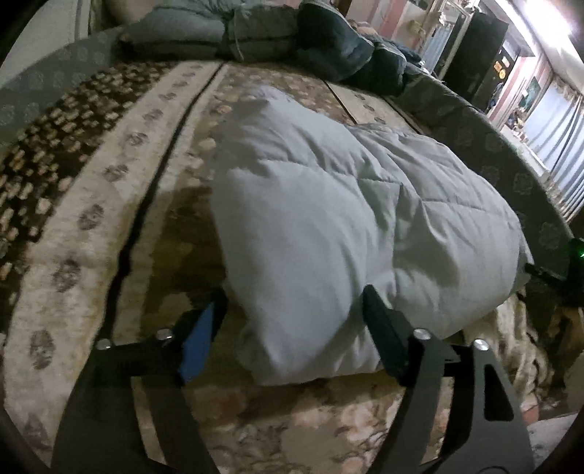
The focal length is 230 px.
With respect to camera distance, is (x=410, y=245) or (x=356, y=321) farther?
(x=410, y=245)

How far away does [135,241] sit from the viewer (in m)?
0.215

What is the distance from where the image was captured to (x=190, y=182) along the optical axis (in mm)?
290

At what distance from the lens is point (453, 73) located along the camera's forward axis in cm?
142.7

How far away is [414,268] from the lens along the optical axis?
0.147 meters

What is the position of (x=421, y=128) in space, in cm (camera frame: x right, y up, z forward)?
(49.9, 40.5, 69.7)

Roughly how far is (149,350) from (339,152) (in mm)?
170

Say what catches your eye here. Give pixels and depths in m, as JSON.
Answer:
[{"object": "folded white quilt", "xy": [329, 204], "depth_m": 0.132}]

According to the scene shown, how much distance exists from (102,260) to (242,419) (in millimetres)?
222

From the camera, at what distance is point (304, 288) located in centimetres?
10.4

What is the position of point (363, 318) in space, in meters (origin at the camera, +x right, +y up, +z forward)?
(0.037, -0.044, 0.106)

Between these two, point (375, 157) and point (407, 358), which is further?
point (375, 157)

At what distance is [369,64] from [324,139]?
960 mm

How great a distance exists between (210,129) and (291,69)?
660mm

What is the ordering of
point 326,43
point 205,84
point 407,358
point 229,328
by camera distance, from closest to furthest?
point 407,358
point 229,328
point 205,84
point 326,43

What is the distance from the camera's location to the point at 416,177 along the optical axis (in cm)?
18.4

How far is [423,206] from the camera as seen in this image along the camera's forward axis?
16.2cm

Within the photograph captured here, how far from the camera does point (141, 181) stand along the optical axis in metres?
0.272
